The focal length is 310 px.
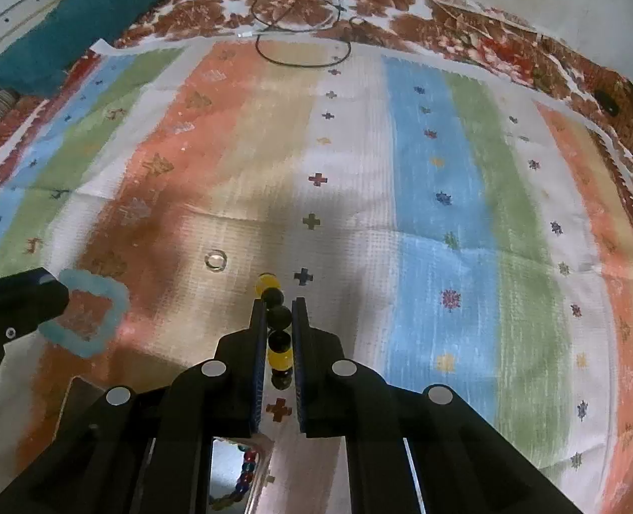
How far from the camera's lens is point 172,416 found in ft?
0.195

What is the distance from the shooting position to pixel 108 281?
0.249 meters

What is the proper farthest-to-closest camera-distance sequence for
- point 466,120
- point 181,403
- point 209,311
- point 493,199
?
point 466,120 > point 493,199 > point 209,311 > point 181,403

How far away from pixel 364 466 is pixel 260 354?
0.050 metres

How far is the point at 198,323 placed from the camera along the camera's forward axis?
0.805 feet

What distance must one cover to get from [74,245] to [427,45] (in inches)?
28.29

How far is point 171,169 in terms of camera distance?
321 millimetres

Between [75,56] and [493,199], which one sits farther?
[75,56]

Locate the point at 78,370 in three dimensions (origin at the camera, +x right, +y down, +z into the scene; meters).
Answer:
(-0.208, 0.108, 0.201)

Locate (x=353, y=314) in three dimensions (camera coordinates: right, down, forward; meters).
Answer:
(0.031, 0.048, 0.255)

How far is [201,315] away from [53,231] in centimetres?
22.6

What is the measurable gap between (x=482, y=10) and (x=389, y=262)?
83.8cm

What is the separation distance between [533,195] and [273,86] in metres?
0.403

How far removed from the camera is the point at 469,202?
1.056 ft

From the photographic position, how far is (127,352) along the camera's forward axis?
223 mm

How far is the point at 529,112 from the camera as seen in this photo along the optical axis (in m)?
0.446

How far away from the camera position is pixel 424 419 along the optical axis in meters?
0.066

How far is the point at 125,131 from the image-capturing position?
35.0cm

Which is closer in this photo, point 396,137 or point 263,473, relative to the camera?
point 263,473

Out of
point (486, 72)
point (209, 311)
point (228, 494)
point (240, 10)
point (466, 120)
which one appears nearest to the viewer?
point (228, 494)

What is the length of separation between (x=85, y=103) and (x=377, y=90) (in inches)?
20.17

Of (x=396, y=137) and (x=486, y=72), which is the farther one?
(x=486, y=72)

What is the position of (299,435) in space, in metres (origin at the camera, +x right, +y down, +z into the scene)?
(-0.009, 0.137, 0.209)
